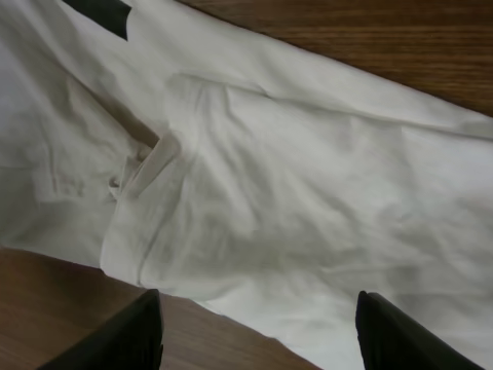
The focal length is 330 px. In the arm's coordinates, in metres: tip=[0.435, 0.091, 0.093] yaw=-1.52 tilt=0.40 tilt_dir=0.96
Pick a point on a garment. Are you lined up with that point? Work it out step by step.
Garment: at (353, 195)
Going straight down, the gripper lands at: (324, 212)
Error right in the picture ≈ 0.017 m
Error up in the picture ≈ 0.012 m
Picture right, in the arm's axes = (cos(yaw), sin(yaw)) = (cos(-1.52), sin(-1.52)) = (0.051, -0.999)
Picture up, in the arm's axes = (-sin(yaw), cos(yaw)) = (0.999, 0.051)
Move = error right * picture right + error up * picture up = 0.017 * (0.051, -0.999) + 0.012 * (0.999, 0.051) = (0.013, -0.016) m
New position = tip + move = (0.435, 0.091) + (0.013, -0.016) = (0.448, 0.075) m
Distance to move = sqrt(0.013^2 + (-0.016)^2) = 0.021 m
Lined up (within 0.02 m)? 0.021 >= 0.02, so no
